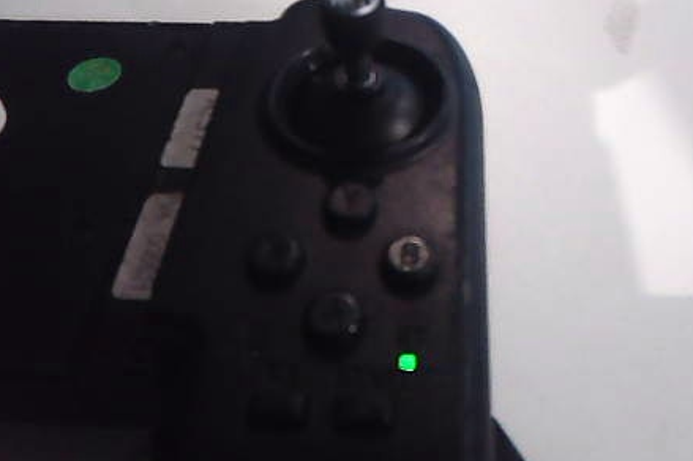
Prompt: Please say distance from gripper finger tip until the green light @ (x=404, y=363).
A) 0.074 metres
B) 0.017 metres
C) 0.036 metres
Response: B

